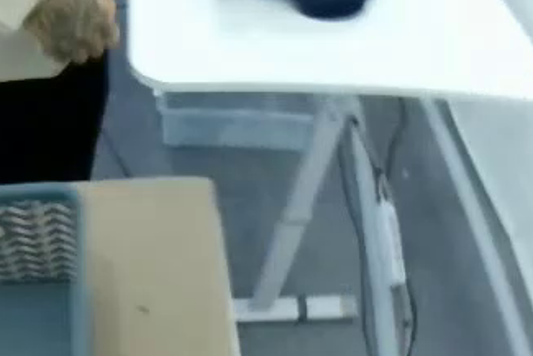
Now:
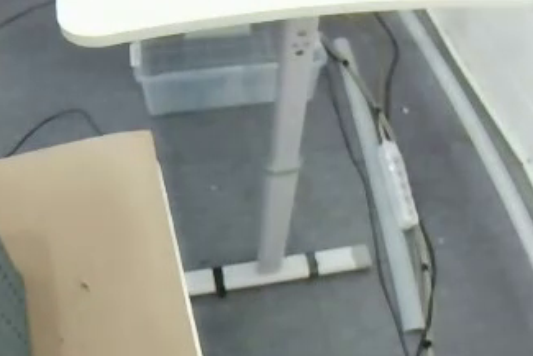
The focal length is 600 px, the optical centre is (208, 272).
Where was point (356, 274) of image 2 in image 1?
[342, 323]
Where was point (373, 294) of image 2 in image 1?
[355, 343]
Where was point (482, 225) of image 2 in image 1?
[465, 291]
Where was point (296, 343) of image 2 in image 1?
out of view
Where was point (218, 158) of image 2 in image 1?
[224, 195]
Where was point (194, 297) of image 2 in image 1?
hidden
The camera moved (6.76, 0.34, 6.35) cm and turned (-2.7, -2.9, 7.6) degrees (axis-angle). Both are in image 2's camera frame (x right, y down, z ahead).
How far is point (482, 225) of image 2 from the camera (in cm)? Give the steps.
Same point in image 1: (465, 291)
Lens distortion: too large to triangulate
Depth by eye ≈ 148.4 cm
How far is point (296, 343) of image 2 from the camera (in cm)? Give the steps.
Same point in image 1: out of view, so can't triangulate
Depth by eye ≈ 134.5 cm
